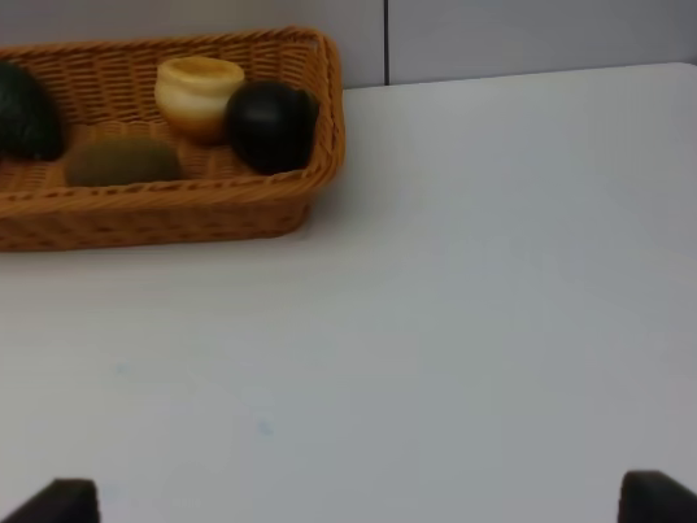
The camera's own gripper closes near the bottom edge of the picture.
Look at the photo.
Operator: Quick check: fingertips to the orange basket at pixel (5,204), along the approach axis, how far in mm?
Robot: 381 mm along the approach axis.
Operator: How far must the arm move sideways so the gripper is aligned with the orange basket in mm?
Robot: 206 mm left.
